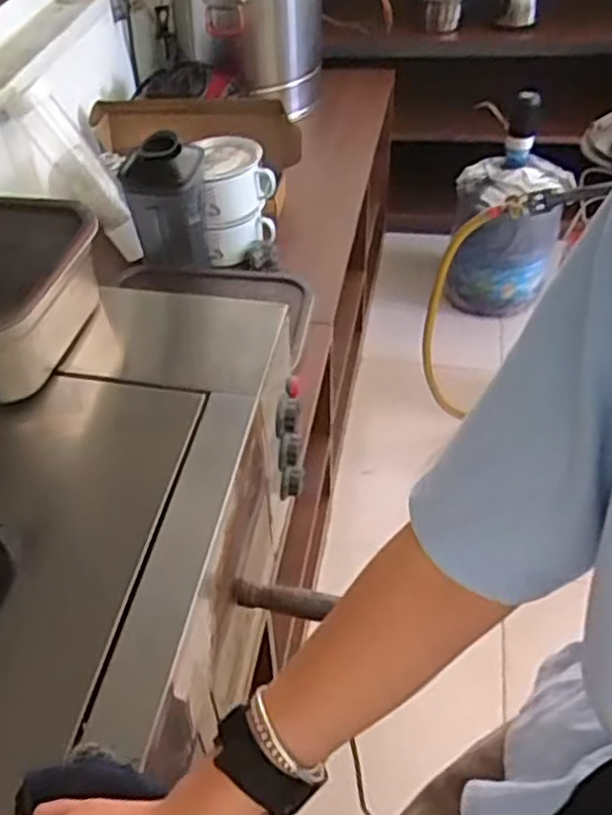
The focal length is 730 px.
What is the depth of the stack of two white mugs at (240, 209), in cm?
143.0
